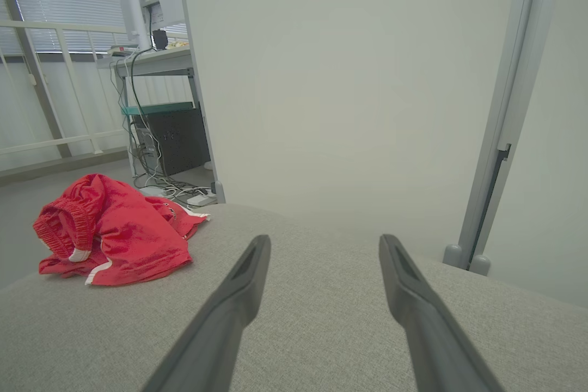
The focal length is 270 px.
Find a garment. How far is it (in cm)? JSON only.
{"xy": [115, 233], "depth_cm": 37.4}
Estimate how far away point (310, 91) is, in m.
0.77
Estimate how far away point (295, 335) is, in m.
0.28
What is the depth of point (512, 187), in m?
0.55
